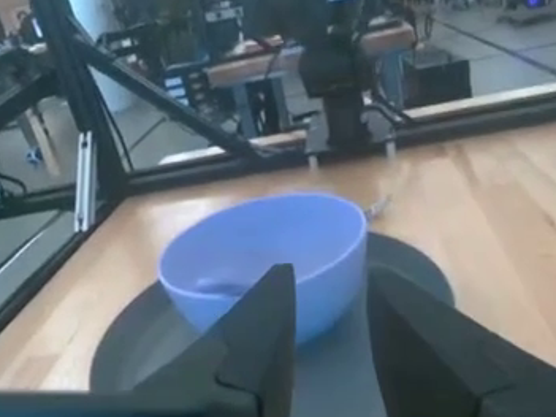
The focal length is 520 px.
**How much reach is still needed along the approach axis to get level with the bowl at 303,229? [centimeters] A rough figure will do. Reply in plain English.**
Estimated 28 cm.

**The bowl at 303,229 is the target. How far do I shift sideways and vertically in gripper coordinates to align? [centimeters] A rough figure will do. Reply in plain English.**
Shift 1 cm right and 9 cm down.

